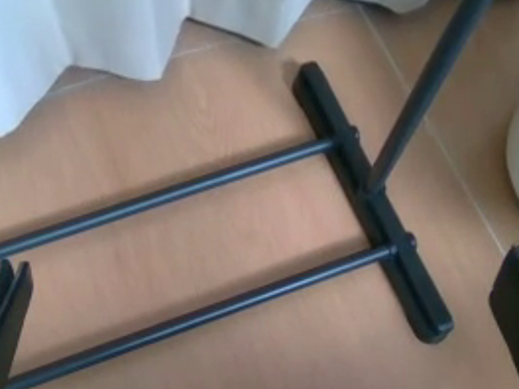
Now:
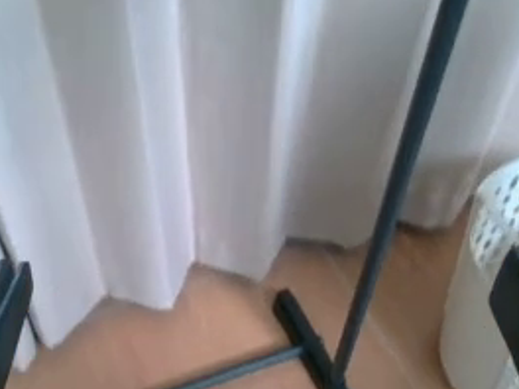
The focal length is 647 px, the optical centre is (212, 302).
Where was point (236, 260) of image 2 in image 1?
[247, 17]
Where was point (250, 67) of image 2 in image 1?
out of view
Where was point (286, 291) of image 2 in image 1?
[311, 66]
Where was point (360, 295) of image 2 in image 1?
[437, 60]
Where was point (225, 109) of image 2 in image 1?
out of view
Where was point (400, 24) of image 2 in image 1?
out of view
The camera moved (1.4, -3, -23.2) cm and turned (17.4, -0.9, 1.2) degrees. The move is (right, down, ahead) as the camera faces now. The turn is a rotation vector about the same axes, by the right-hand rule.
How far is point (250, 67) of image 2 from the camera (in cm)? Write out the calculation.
In image 1: out of view, so can't triangulate
Estimated depth ≈ 82.8 cm
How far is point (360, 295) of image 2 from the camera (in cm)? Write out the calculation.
In image 1: (437, 60)
Lens distortion: small
With the camera's turn undone = (437, 60) rotated by (-17.4, 0.9, -1.2) degrees = (431, 262)
Shift in x = 431 - 360 = 71 px
Pixels from centre = 431 - 212 = 219 px
Depth = (focal length * move right - pixels from centre * move ahead) / shift = (647 * 1.4 - 219 * (-23.2)) / 71 = (905.8 - (-5080.8)) / 71 = 5986.6 / 71 = 84.3 cm
